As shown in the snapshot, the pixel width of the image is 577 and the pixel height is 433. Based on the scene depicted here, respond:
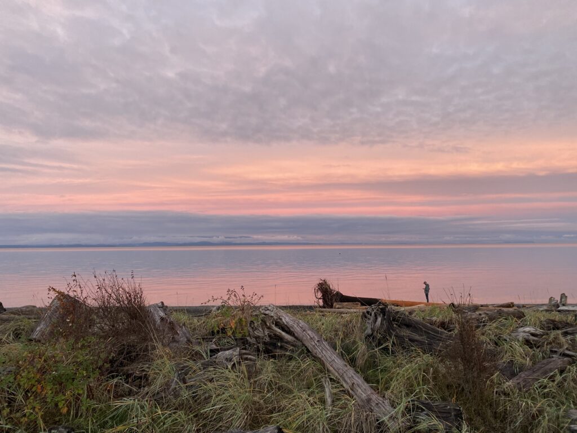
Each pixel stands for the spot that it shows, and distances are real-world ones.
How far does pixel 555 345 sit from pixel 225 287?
76.9 feet

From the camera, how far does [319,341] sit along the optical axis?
261 inches

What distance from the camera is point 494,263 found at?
63.1m

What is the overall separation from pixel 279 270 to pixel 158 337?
36875 mm

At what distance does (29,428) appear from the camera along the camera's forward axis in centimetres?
501

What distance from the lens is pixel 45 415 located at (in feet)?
16.9

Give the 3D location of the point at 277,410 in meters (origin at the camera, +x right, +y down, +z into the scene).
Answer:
(-0.14, 2.50, 5.38)

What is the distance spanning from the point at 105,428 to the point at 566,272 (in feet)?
172

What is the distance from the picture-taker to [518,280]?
36906 mm

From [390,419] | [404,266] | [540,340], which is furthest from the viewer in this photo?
[404,266]

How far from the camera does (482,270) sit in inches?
1864

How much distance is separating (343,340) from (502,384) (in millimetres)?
2827

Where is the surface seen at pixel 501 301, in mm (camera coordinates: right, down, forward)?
(12135, 4870, 23766)

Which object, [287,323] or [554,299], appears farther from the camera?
[554,299]

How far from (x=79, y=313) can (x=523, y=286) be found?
109ft

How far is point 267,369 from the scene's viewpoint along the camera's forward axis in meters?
6.27

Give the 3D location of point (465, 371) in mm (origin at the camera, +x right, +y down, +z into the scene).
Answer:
(2362, 2068, 5570)

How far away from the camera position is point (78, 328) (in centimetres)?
745

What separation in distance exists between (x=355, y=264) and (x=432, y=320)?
48.9m

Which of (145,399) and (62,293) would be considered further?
(62,293)

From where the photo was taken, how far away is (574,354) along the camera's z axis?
6.91 m

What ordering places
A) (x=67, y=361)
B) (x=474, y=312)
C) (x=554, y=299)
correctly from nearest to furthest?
(x=67, y=361), (x=474, y=312), (x=554, y=299)

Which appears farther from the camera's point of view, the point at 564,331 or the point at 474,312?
the point at 474,312
